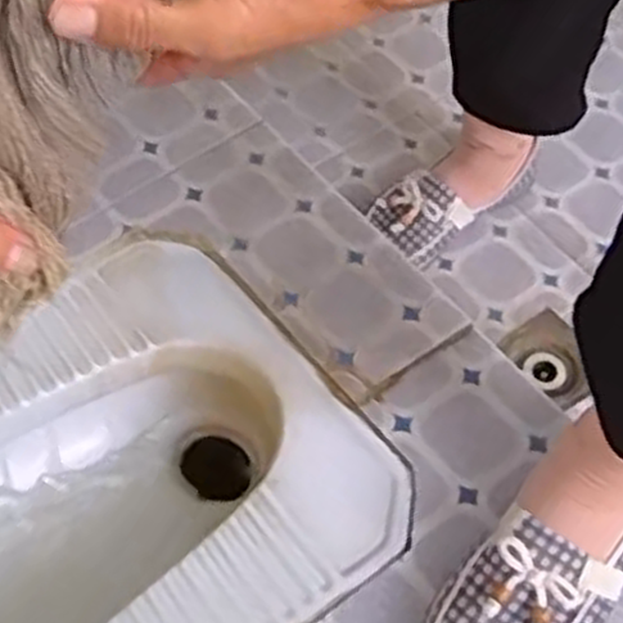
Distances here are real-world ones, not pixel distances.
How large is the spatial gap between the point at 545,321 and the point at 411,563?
0.348 meters

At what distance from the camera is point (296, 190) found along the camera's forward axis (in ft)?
2.934

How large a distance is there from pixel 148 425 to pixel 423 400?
26.9 cm

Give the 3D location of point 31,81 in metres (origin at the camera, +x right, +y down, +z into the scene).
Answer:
(-0.107, -0.088, 0.342)

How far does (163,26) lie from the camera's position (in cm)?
32.0

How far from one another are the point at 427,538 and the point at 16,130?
1.593ft

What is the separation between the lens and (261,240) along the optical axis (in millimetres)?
867

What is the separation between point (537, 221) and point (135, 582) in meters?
0.570

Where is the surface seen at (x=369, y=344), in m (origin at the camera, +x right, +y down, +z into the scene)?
(0.047, 0.029, 0.812)

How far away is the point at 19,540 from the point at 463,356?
1.384ft

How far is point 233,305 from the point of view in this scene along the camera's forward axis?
32.73 inches

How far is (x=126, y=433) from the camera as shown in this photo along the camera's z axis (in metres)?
0.869

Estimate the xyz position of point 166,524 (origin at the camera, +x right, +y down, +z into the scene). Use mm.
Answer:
(-134, 196, 844)

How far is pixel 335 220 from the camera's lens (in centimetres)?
88.0

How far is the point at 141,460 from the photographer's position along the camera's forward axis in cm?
86.9

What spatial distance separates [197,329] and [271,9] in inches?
20.45

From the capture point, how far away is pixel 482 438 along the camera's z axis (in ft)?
2.531

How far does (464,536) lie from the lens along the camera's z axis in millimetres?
727
